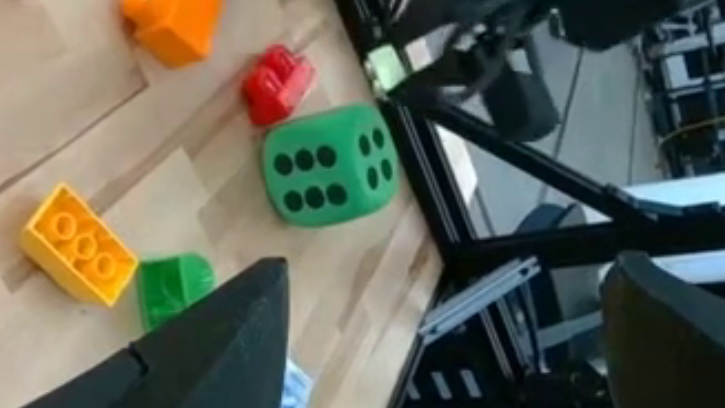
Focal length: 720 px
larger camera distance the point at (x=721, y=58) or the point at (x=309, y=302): the point at (x=721, y=58)
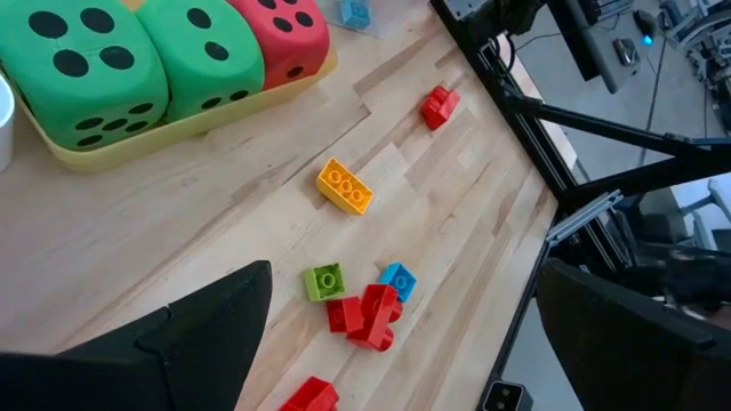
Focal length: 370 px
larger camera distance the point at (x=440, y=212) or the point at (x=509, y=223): the point at (x=509, y=223)
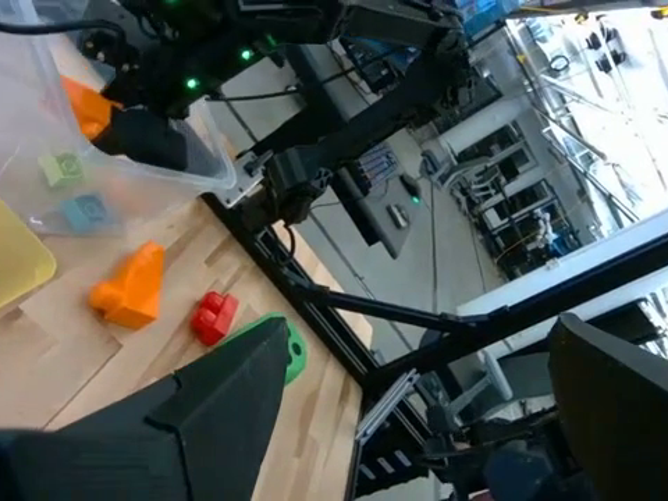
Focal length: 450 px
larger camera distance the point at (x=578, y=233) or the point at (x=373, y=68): the point at (x=578, y=233)
